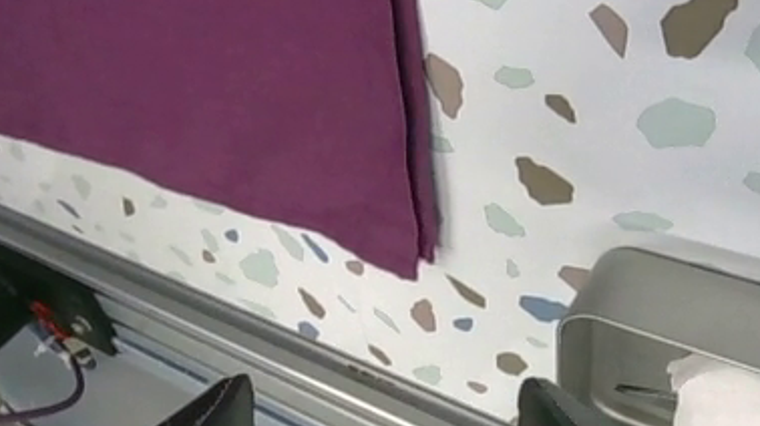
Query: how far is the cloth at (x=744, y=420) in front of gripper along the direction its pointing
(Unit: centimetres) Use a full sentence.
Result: The forward offset of the cloth at (x=744, y=420) from the gripper's fingertips along the gripper's pointing direction is 4.4 centimetres.
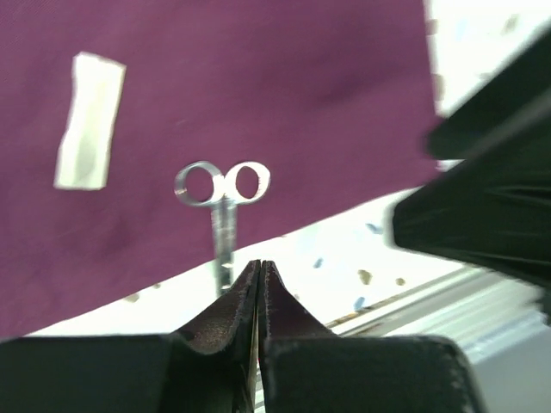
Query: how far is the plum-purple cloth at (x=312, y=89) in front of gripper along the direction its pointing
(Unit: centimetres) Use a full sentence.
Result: The forward offset of the plum-purple cloth at (x=312, y=89) from the gripper's fingertips along the gripper's pointing direction is 12.4 centimetres.
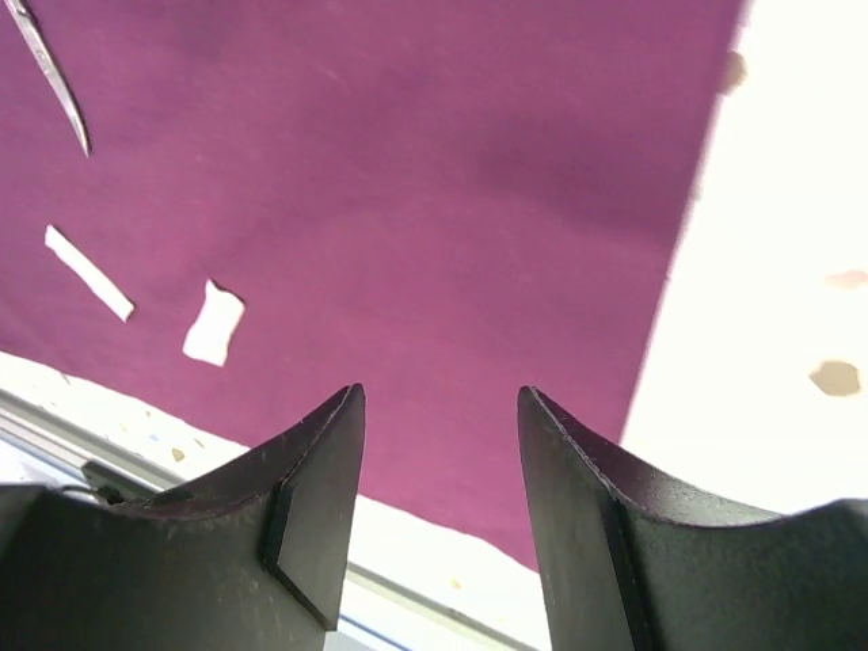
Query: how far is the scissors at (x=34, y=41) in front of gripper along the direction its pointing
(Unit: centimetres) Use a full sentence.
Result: The forward offset of the scissors at (x=34, y=41) from the gripper's fingertips along the gripper's pointing direction is 18.8 centimetres.
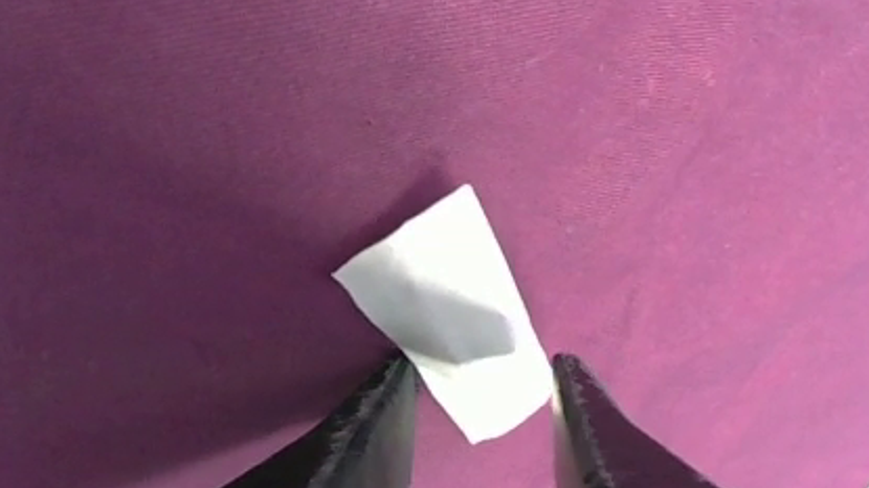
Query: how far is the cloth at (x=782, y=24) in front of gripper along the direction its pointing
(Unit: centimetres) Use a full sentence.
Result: The forward offset of the cloth at (x=782, y=24) from the gripper's fingertips along the gripper's pointing direction is 4.4 centimetres.
